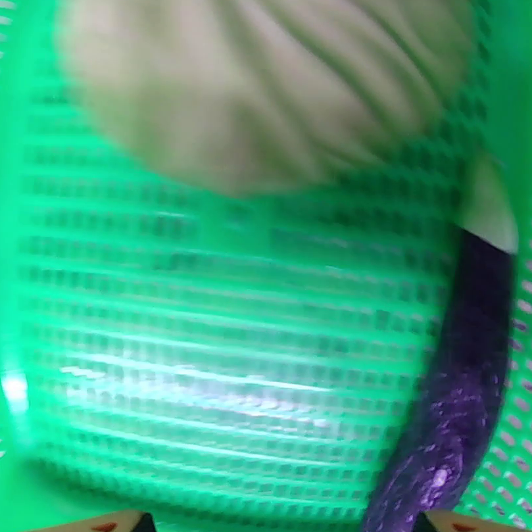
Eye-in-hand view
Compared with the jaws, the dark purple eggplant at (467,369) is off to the right.
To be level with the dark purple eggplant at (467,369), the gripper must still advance five centimetres.
